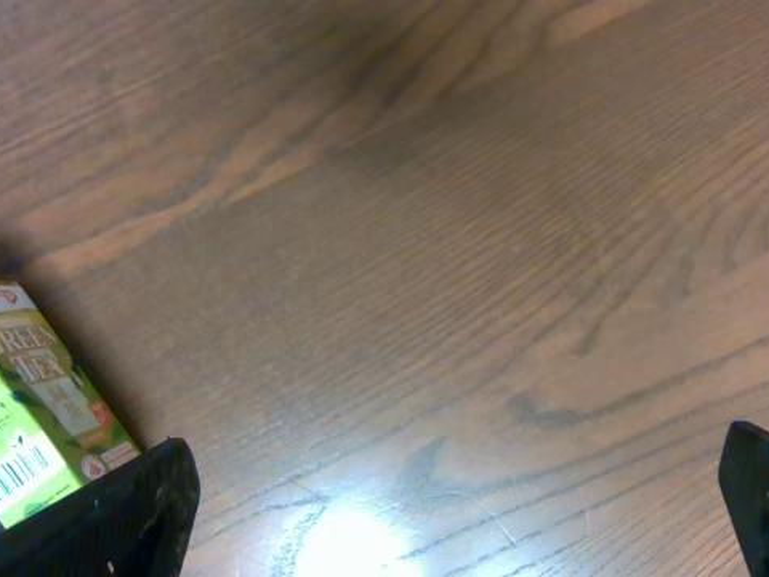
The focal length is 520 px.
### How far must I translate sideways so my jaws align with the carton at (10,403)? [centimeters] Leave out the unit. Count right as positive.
-20.1

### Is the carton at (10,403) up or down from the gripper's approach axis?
down

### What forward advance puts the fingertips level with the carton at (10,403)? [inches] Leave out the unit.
4.7

